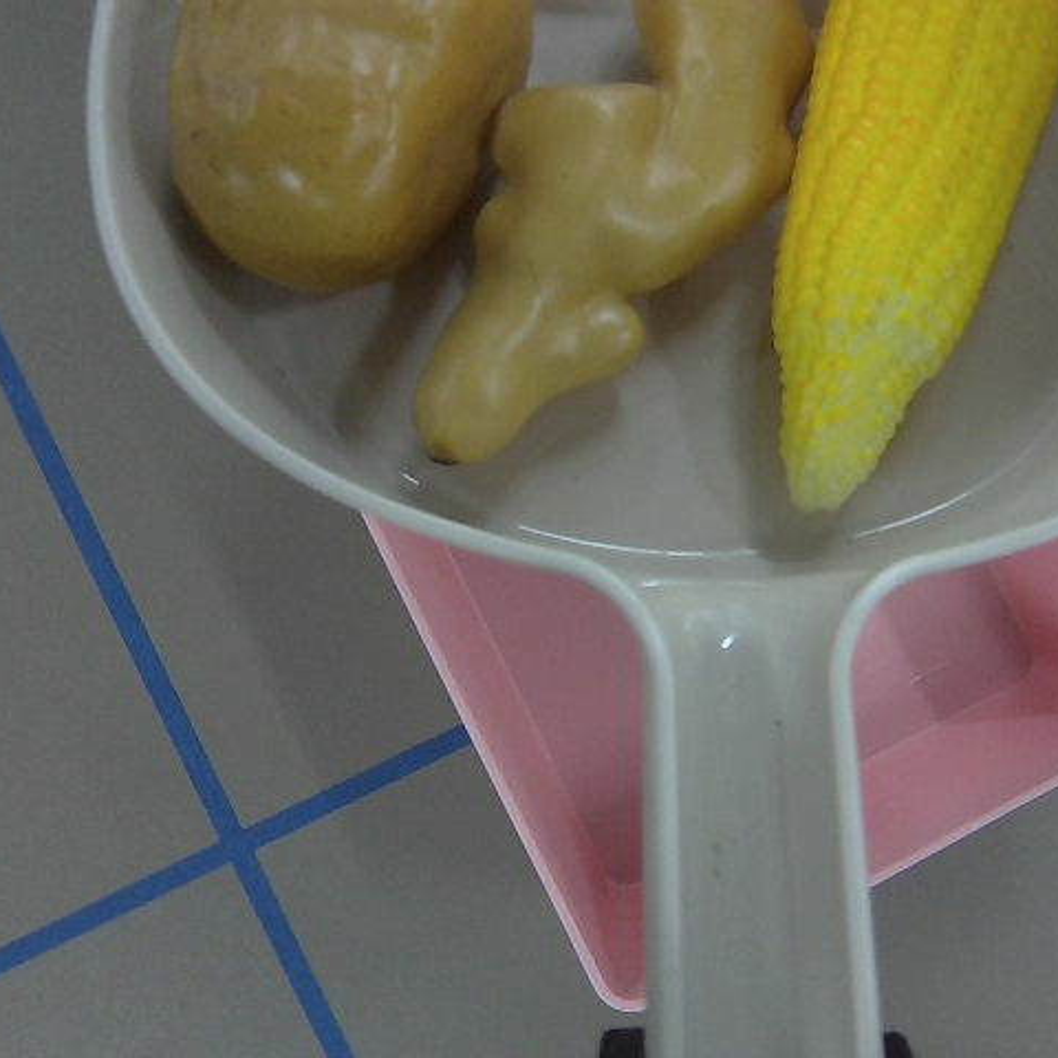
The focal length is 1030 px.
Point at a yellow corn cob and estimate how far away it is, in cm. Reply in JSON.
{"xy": [933, 89], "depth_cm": 18.2}
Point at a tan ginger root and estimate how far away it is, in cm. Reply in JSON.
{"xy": [629, 177], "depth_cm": 17.6}
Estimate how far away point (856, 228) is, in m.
0.177
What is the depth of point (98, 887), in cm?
43.3
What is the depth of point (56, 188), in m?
0.442
